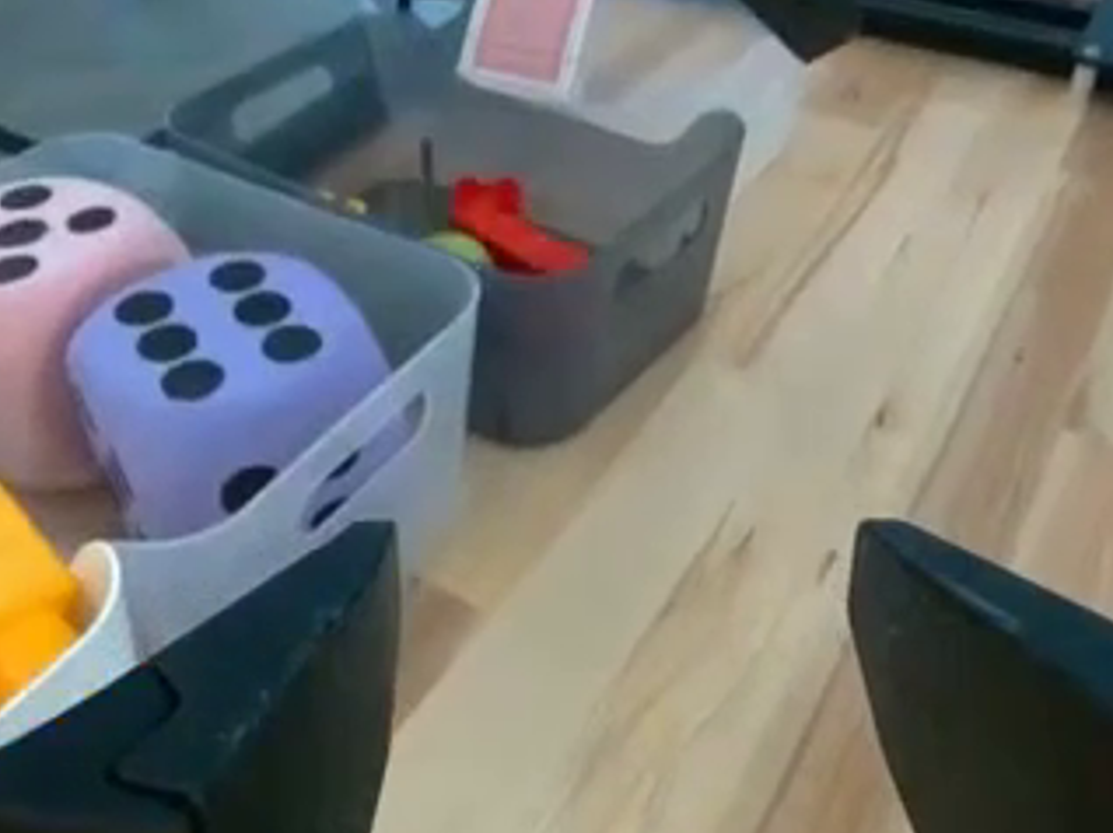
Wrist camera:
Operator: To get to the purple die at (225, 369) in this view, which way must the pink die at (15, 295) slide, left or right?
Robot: right
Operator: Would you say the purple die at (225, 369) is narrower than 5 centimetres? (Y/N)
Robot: N
